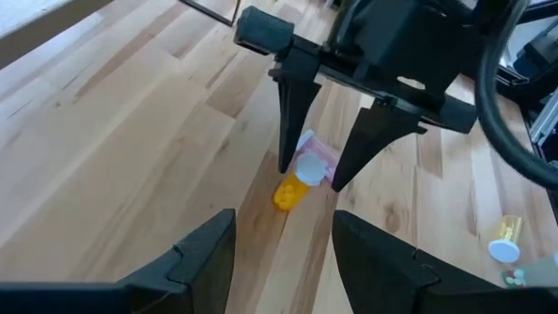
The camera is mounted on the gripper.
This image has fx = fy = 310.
Centering the tool tip on the white cap located at (503, 249) calls for a sideways translation of 25.8 cm right.
The estimated depth of the white cap located at (503, 249) from the camera is 33.5 cm.
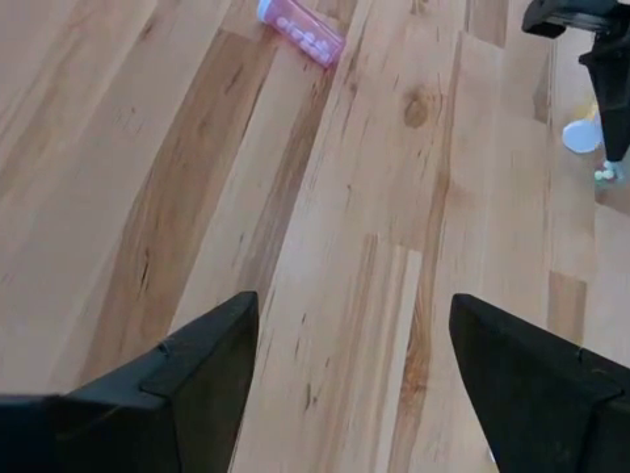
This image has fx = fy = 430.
Centering the tool tip on the pink bottle located at (328, 44) calls for a sideways translation of 0.8 cm left.
The estimated depth of the pink bottle located at (328, 44) from the camera is 30.1 cm.
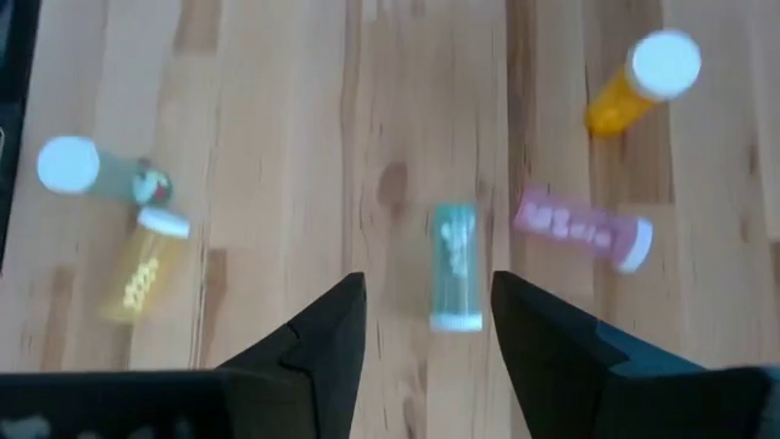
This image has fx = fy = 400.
Centering the tool tip on the translucent green bottle located at (456, 310) calls for a sideways translation of 2.0 cm right.
The estimated depth of the translucent green bottle located at (456, 310) from the camera is 20.7 cm.
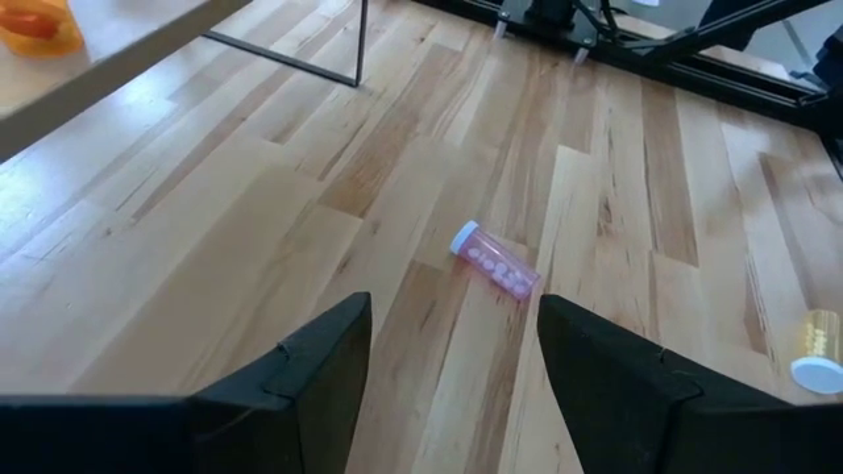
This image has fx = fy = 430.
Centering the tool tip on the orange bottle located at (40, 30) calls for a sideways translation of 14.2 cm left.
The estimated depth of the orange bottle located at (40, 30) from the camera is 14.5 cm.
